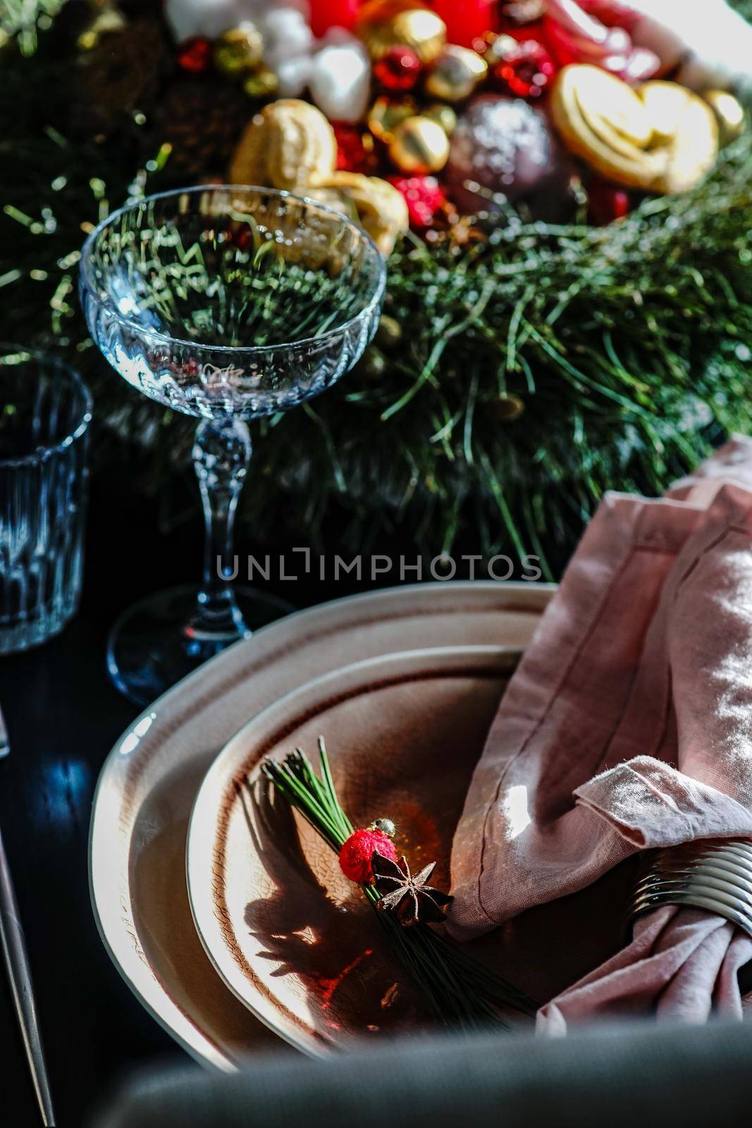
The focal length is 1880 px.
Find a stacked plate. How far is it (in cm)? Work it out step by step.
Position in the image: (253, 847)
Endpoints: (154, 1016), (452, 584)
Size in the image = sqrt((452 - 154)^2 + (1016 - 584)^2) = 525 px
True size ≈ 15.6 cm
Depth = focal length * true size / size in the image = 1880 * 15.6 / 525 = 55.9 cm
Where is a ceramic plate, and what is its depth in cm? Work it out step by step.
Position in the image: (187, 755)
Endpoints: (113, 958), (411, 586)
Size in the image = sqrt((411 - 113)^2 + (958 - 586)^2) = 477 px
True size ≈ 14.4 cm
Depth = focal length * true size / size in the image = 1880 * 14.4 / 477 = 56.8 cm
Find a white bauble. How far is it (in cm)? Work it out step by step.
Position in the image: (342, 80)
Endpoints: (340, 121), (342, 41)
Size in the image = sqrt((342 - 340)^2 + (121 - 41)^2) = 80 px
True size ≈ 3.2 cm
Depth = focal length * true size / size in the image = 1880 * 3.2 / 80 = 75.2 cm
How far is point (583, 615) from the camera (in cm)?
60.6
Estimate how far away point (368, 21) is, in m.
0.783
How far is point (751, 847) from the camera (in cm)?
50.1
